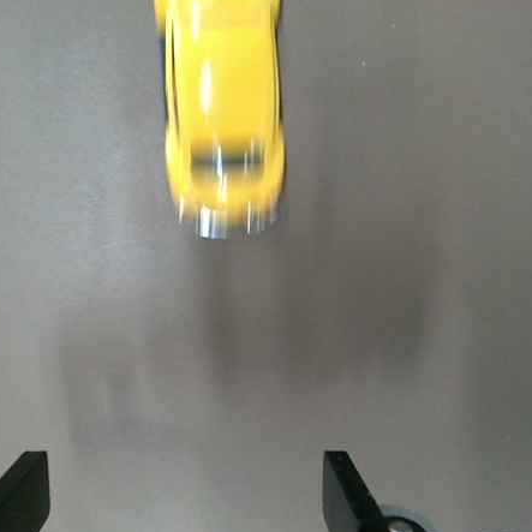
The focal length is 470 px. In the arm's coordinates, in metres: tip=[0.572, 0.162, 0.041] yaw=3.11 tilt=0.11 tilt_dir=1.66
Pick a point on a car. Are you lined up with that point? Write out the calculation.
Car: at (221, 121)
Where the gripper would land: (192, 401)
Error right in the picture ≈ 0.014 m
Error up in the picture ≈ 0.118 m
Picture right, in the arm's axes = (cos(yaw), sin(yaw)) = (cos(3.11), sin(3.11)) = (-1.000, 0.032)
Picture up, in the arm's axes = (-sin(yaw), cos(yaw)) = (-0.032, -1.000)
Move = error right × picture right + error up × picture up = 0.014 × (-1.000, 0.032) + 0.118 × (-0.032, -1.000) = (-0.018, -0.118) m
New position = tip + move = (0.572, 0.162) + (-0.018, -0.118) = (0.554, 0.044) m
Distance to move = √((-0.018)² + (-0.118)²) = 0.119 m
Lined up (within 0.02 m)? 0.119 ≥ 0.02, so no
